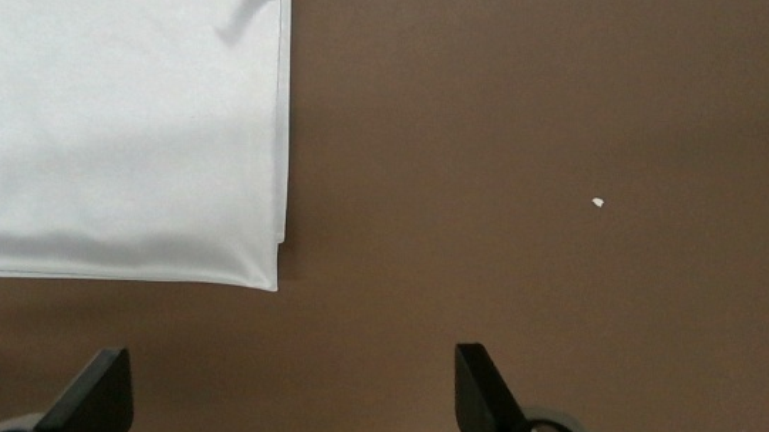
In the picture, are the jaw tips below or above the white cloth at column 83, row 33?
below

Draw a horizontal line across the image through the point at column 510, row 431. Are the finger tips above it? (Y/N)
Y

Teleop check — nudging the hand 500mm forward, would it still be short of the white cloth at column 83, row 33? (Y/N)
N

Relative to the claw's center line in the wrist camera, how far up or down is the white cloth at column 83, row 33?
127mm up

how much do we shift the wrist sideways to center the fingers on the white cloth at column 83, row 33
202mm to the left

